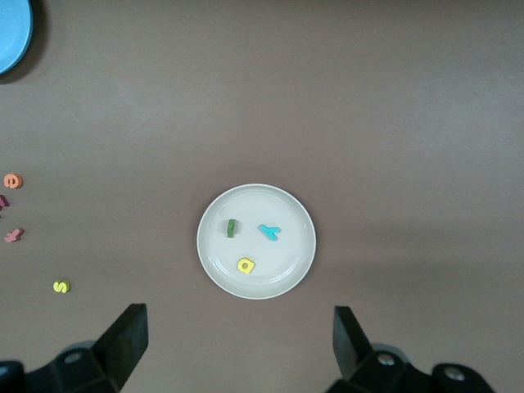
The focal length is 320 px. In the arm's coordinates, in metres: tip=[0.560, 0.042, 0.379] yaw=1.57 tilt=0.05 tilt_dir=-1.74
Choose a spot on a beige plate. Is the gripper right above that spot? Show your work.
Beige plate: at (288, 260)
Spot straight below the gripper: (266, 209)
Error right in the picture ≈ 0.038 m
Error up in the picture ≈ -0.092 m
Picture right, in the arm's axes = (cos(yaw), sin(yaw)) = (cos(1.57), sin(1.57)) = (0.001, 1.000)
Picture up, in the arm's axes = (-sin(yaw), cos(yaw)) = (-1.000, 0.001)
Move = error right × picture right + error up × picture up = 0.038 × (0.001, 1.000) + (-0.092) × (-1.000, 0.001) = (0.092, 0.038) m
Goal = tip + move = (0.560, 0.042) + (0.092, 0.038) = (0.652, 0.080) m
Distance to move = √(0.092² + 0.038²) = 0.100 m
Lined up (within 0.02 m)? 0.100 ≥ 0.02, so no
